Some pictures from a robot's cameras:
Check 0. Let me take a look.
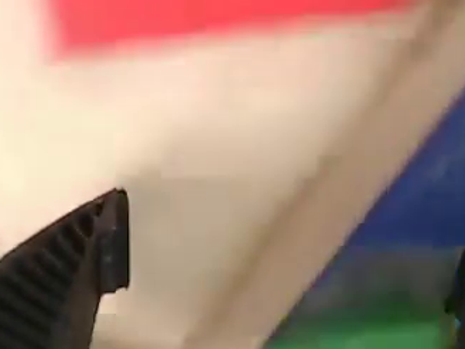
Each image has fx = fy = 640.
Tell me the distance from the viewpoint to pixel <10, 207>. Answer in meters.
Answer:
0.126 m
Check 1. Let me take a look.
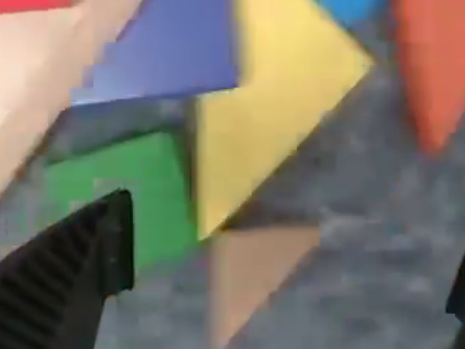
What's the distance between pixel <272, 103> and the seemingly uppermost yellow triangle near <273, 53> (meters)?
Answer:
0.014 m
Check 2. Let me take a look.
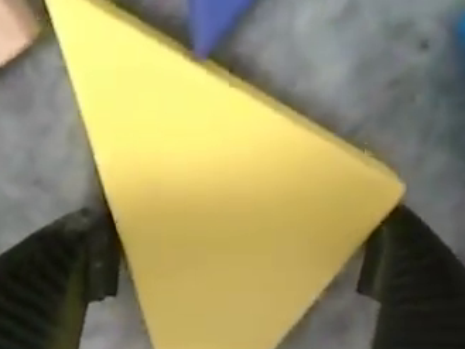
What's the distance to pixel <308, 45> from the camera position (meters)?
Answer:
0.107 m
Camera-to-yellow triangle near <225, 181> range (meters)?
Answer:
0.107 m
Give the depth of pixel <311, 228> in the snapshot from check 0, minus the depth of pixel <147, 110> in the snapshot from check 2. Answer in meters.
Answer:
0.029 m
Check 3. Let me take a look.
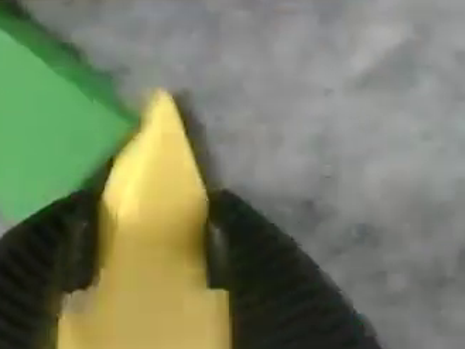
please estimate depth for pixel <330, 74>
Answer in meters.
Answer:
0.111 m
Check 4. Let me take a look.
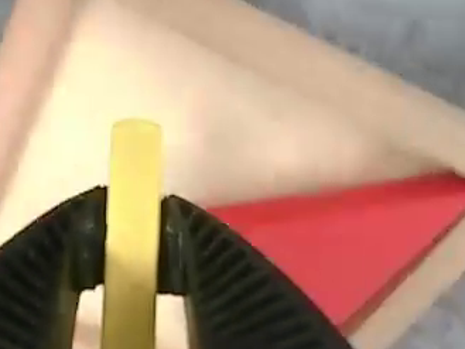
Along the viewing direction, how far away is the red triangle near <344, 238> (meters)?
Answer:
0.163 m
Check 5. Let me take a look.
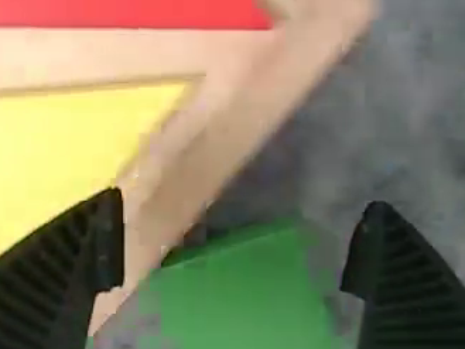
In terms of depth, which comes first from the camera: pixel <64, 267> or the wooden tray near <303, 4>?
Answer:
pixel <64, 267>
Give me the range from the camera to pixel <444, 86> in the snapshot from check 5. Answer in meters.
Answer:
0.152 m
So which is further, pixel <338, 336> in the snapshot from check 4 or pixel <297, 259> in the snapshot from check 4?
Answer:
pixel <297, 259> in the snapshot from check 4
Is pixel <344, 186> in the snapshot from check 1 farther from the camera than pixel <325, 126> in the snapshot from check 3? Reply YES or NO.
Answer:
YES
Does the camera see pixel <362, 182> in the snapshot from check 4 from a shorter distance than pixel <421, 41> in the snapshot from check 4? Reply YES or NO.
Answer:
NO
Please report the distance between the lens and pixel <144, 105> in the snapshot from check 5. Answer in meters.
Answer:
0.141 m
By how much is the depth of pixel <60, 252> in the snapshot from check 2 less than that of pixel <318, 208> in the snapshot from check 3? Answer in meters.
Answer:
0.021 m
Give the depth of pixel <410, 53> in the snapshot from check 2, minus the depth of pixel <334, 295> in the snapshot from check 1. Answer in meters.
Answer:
-0.093 m
